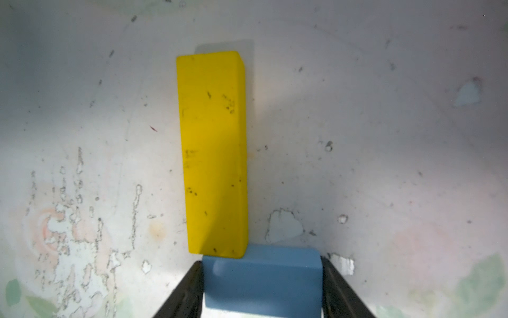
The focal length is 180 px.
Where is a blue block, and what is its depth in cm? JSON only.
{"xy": [270, 283], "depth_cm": 8.5}
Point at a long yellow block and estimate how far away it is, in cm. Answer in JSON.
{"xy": [210, 74], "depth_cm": 7.8}
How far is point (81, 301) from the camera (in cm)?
13.0
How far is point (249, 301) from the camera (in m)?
0.09
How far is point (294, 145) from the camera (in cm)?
9.0
